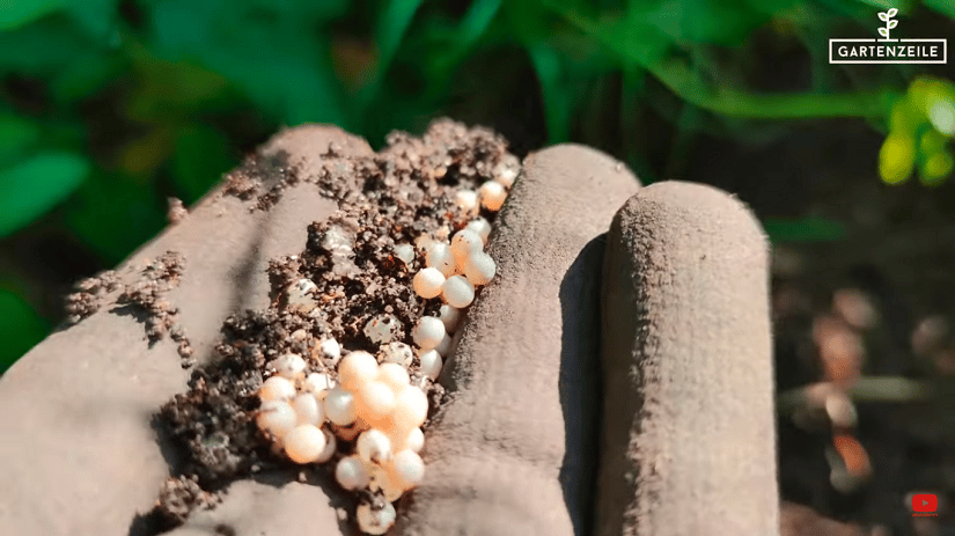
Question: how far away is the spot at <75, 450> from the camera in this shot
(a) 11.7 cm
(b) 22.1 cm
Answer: a

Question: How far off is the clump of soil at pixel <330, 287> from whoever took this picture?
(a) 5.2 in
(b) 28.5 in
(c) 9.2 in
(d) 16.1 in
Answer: a

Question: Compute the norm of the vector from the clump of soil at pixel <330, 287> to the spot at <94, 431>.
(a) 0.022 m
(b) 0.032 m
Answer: b

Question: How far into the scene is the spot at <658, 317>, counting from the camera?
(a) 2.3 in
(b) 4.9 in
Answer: b

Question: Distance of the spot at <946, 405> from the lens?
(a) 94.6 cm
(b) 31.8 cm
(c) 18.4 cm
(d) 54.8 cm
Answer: c

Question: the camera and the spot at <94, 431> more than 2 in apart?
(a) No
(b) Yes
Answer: b

